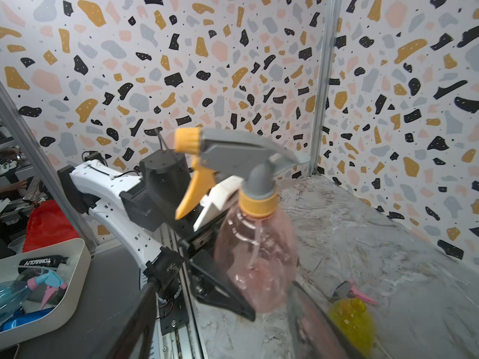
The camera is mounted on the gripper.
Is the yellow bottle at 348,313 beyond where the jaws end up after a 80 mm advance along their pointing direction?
Yep.

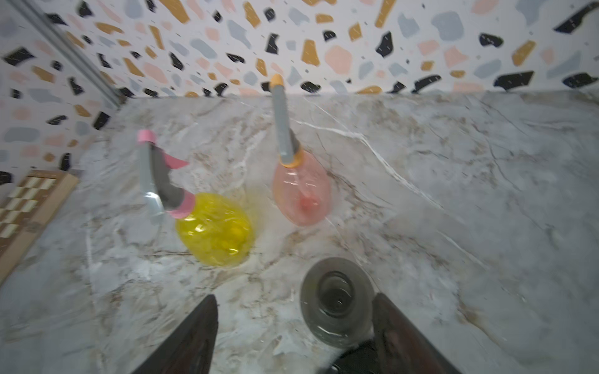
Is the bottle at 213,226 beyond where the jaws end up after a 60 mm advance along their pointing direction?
Yep.

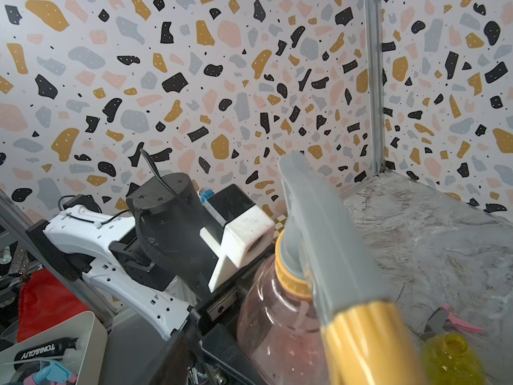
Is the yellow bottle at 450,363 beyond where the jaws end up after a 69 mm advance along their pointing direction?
Yep.

